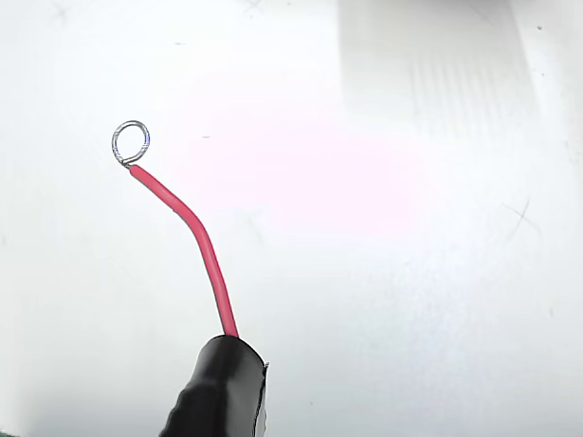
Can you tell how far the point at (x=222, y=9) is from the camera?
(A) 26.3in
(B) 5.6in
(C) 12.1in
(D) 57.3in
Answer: (C)
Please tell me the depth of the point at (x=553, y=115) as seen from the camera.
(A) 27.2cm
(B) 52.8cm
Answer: (A)
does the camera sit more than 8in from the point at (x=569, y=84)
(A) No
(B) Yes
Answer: (B)
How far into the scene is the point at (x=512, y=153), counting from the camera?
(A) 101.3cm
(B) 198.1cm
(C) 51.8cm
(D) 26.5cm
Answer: (D)
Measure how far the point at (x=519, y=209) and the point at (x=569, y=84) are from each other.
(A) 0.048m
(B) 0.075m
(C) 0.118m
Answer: (B)
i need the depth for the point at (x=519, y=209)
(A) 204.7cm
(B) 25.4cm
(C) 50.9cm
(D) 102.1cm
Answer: (B)
